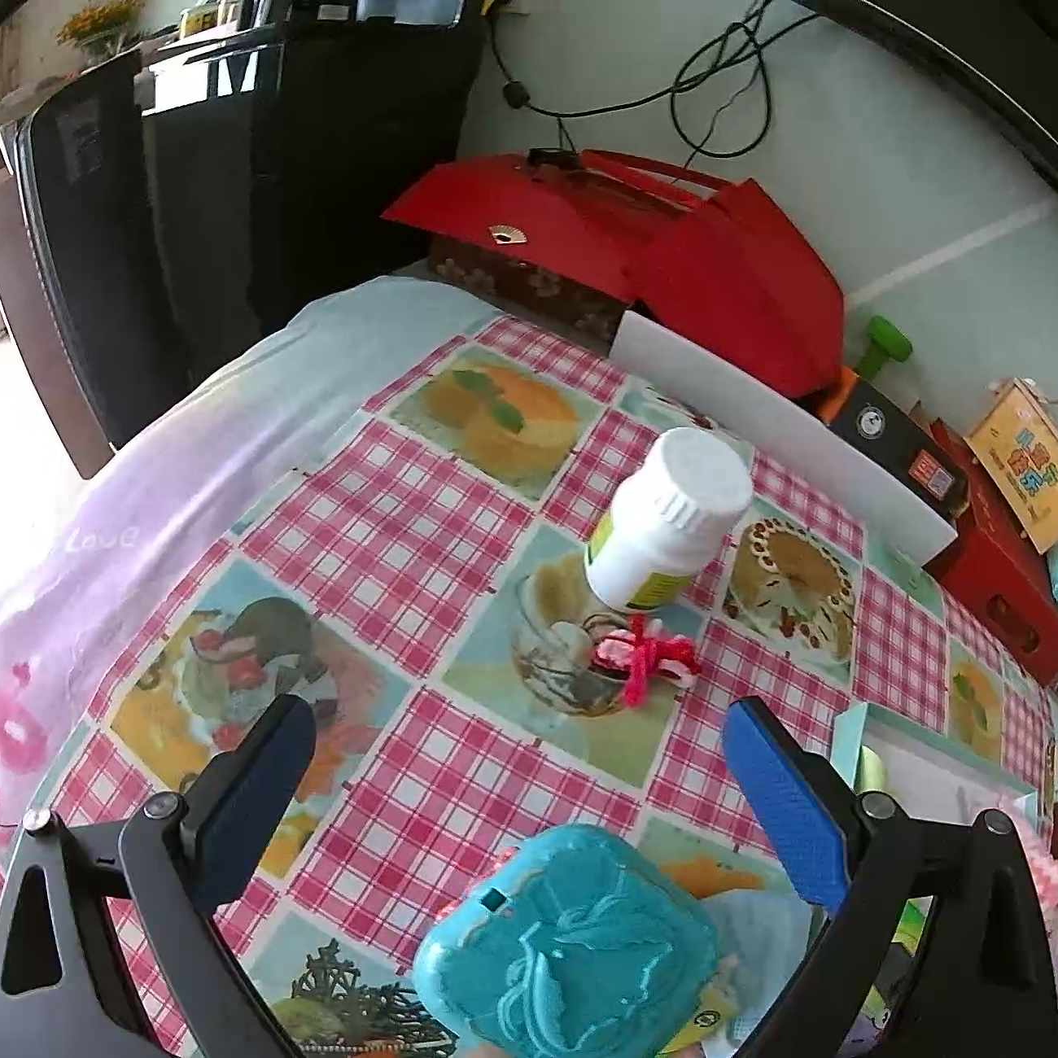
Q1. Give me the direct distance from the white bottle at [664, 523] to the teal case at [579, 949]. I need it in mm. Use a full sentence.
A1. A straight line from the white bottle at [664, 523] to the teal case at [579, 949] would be 167 millimetres long.

Q2. Let me know whether the white bottle exceeds 30 millimetres in width. Return a boolean.
A2. true

